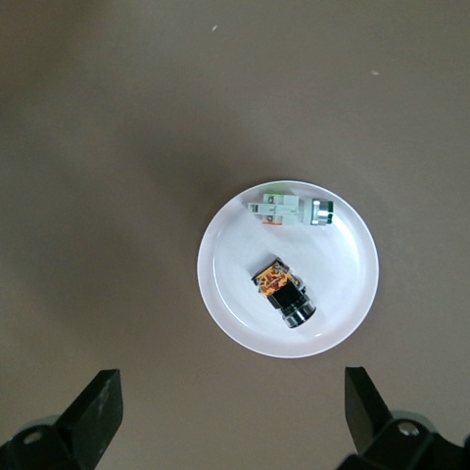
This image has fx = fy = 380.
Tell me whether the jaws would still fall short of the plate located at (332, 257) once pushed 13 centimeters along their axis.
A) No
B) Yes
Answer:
B)
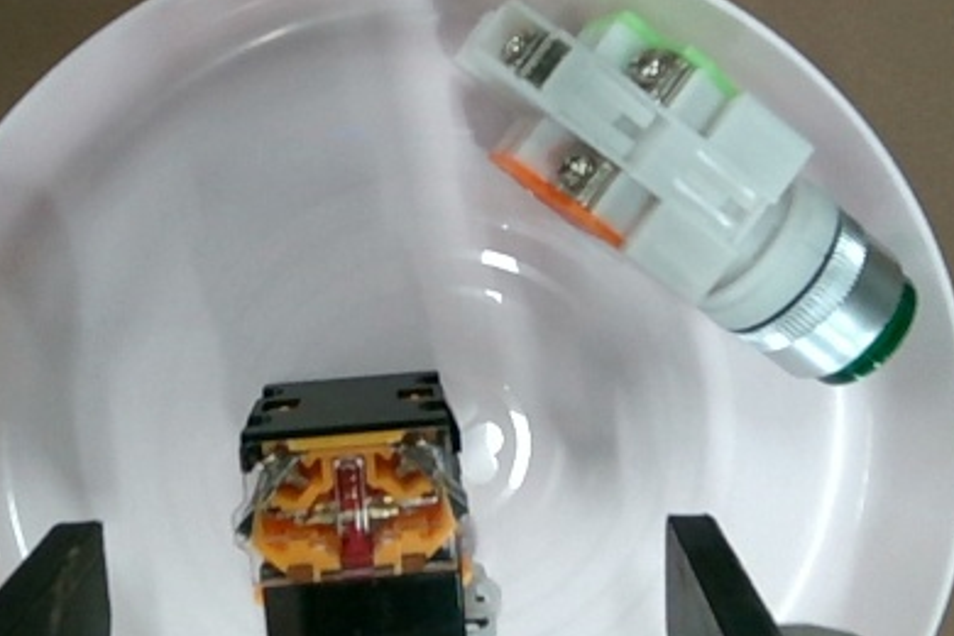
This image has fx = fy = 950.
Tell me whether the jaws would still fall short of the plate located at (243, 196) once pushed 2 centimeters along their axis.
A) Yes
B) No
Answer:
B)
